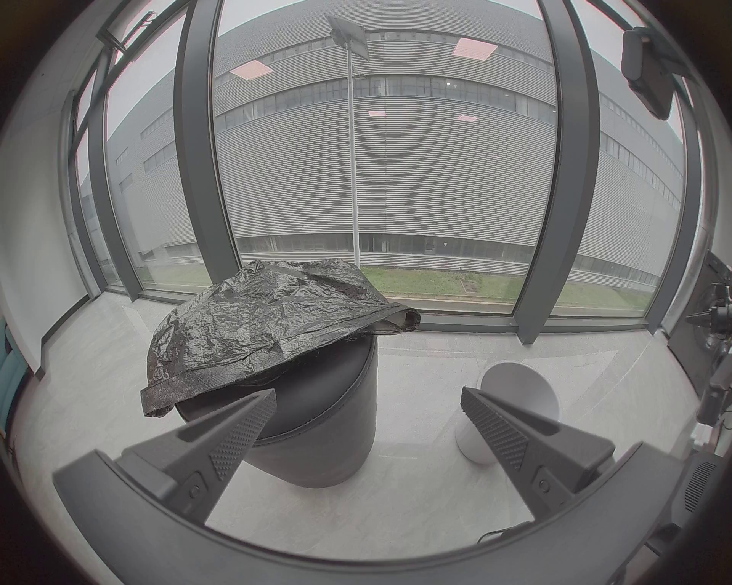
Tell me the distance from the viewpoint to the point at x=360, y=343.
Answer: 9.4 in.
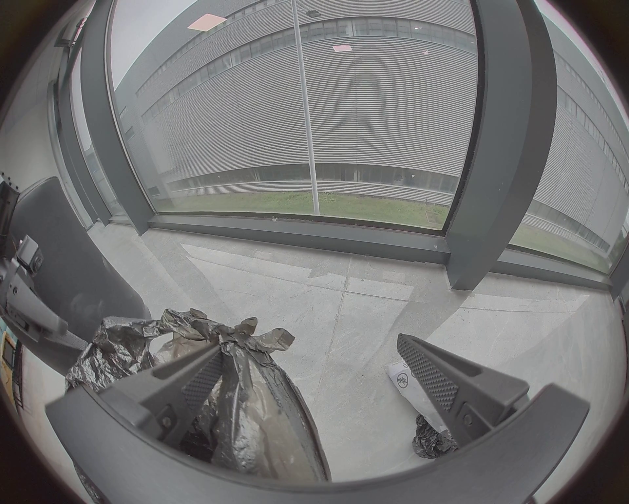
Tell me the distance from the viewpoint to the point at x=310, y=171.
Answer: 17.5 in.
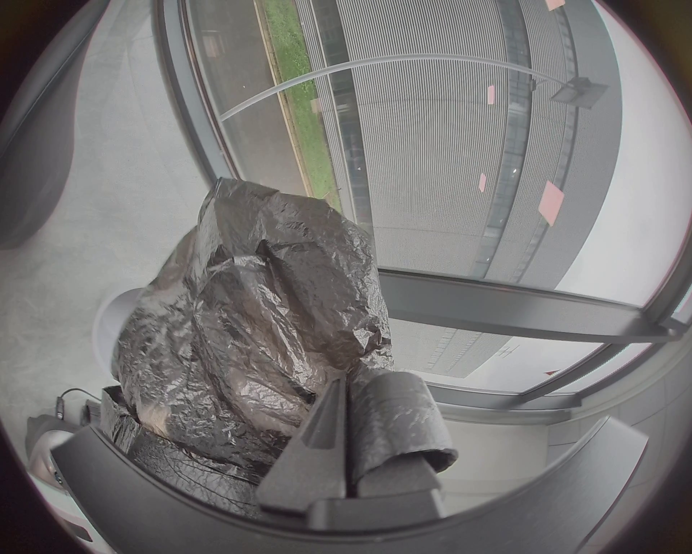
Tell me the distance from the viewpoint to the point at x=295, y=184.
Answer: 23.0 in.
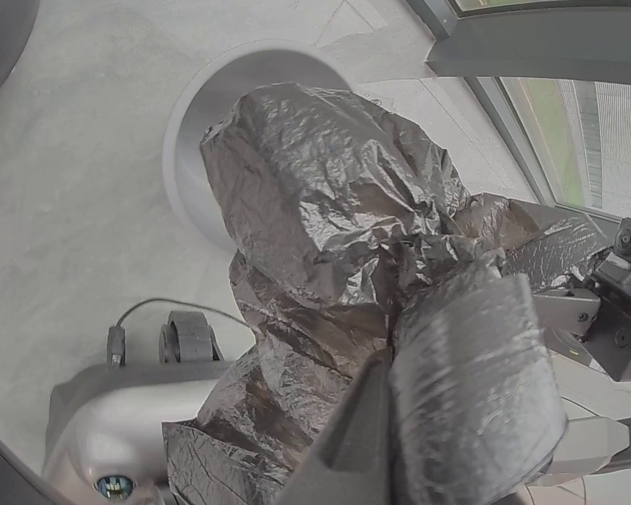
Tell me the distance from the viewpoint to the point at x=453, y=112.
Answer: 27.3 in.
